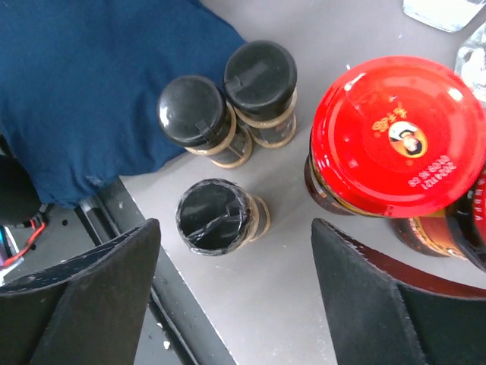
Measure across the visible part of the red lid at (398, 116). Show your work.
Actual span: about 6.5 cm
Opposite edges: (398, 56), (398, 217)
Span in pixels = 217 - 56 = 161 px
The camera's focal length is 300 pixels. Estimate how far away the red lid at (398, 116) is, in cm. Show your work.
Depth = focal length * actual span / span in pixels = 300 * 6.5 / 161 = 12.1 cm
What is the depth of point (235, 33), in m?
0.251
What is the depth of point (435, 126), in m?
0.113
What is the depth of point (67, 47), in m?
0.227
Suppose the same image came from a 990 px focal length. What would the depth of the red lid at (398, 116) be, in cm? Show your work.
Depth = focal length * actual span / span in pixels = 990 * 6.5 / 161 = 40.0 cm
